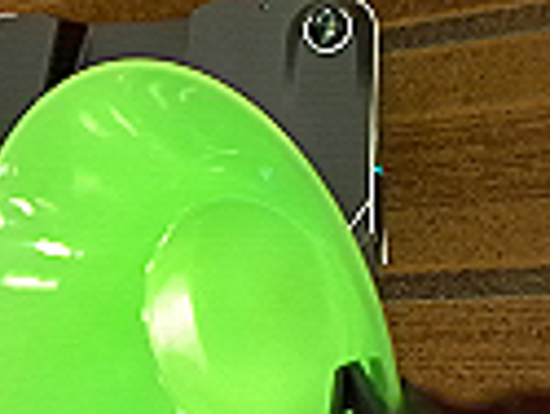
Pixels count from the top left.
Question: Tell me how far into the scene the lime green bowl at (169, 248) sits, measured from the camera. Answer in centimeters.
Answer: 18.9 centimeters

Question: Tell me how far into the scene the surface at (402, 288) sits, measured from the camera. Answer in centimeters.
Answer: 65.9 centimeters

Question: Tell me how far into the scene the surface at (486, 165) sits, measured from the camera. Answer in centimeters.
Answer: 63.7 centimeters

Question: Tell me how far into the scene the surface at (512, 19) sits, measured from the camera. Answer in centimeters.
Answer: 63.9 centimeters

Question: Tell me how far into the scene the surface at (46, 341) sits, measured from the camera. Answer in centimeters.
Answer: 18.2 centimeters

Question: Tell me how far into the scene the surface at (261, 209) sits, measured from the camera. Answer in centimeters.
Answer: 16.5 centimeters

